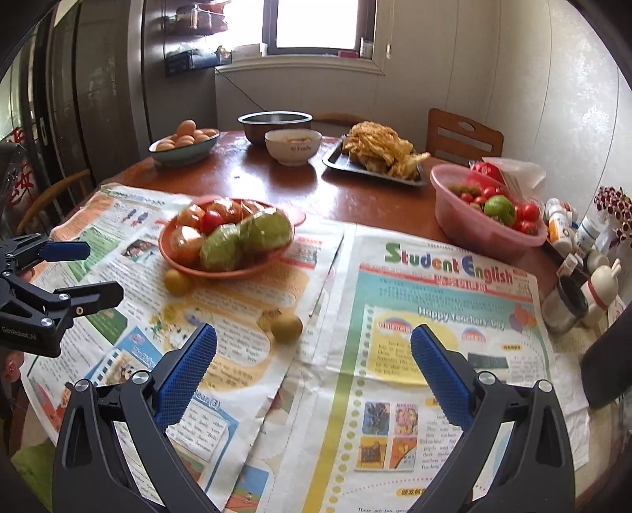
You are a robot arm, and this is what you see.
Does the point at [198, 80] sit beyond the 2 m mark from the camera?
Nope.
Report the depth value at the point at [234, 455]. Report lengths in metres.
0.117 m.
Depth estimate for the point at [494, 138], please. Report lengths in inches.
32.0 in.
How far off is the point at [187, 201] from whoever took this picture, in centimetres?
33.6 cm.
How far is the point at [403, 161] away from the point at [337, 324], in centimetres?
36.5 cm.
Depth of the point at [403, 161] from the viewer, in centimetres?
42.1 cm.
